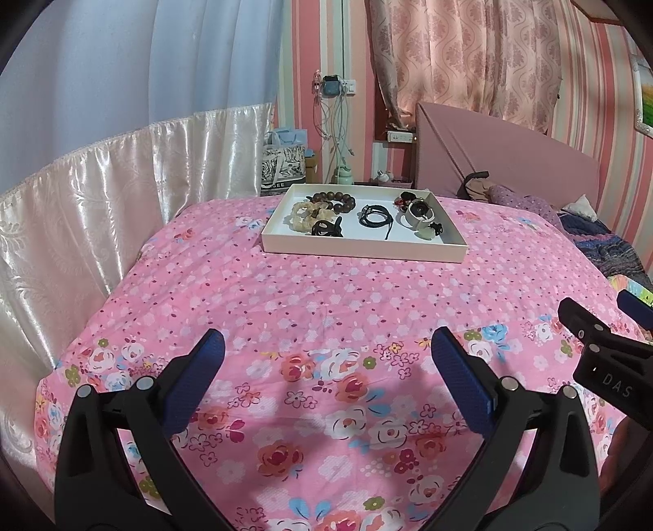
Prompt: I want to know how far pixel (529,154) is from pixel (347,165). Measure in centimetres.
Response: About 127.4cm

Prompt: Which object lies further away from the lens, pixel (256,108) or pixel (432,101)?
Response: Pixel (432,101)

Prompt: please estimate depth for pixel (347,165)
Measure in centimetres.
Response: About 139.8cm

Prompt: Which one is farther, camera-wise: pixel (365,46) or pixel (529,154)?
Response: Pixel (529,154)

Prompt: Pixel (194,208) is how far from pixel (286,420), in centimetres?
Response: About 54.1cm

